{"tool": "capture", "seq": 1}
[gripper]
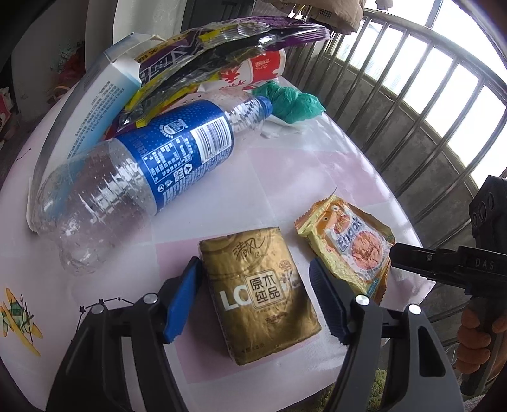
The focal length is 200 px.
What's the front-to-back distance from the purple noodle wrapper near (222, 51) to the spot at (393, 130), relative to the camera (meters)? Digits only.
0.632

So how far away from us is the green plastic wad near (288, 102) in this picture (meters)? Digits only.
0.224

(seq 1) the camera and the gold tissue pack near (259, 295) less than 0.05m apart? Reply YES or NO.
NO

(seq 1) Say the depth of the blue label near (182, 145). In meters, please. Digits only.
0.110

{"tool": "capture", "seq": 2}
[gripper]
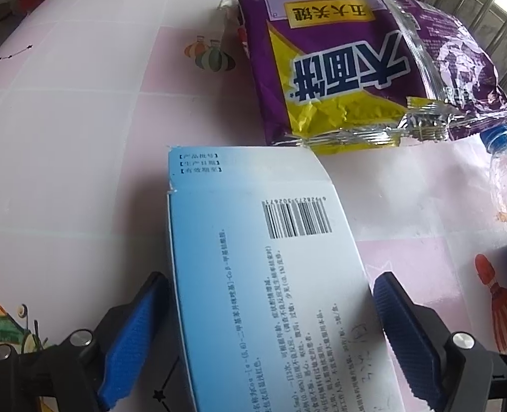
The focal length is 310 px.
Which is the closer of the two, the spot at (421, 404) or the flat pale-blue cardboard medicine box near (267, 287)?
flat pale-blue cardboard medicine box near (267, 287)

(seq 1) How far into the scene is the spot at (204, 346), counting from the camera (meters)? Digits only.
0.098

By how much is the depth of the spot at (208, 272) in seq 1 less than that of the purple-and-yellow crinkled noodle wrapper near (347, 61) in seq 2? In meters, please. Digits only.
0.042

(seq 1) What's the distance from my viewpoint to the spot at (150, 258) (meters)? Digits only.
0.119

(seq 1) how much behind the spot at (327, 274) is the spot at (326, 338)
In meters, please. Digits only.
0.025

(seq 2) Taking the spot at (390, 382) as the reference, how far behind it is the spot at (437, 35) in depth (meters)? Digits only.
0.067

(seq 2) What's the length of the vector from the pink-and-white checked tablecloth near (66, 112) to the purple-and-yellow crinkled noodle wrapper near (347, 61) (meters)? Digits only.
0.164

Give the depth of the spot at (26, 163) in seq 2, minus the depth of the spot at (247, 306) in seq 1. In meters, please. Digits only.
0.042

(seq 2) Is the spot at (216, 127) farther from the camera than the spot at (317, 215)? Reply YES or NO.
YES

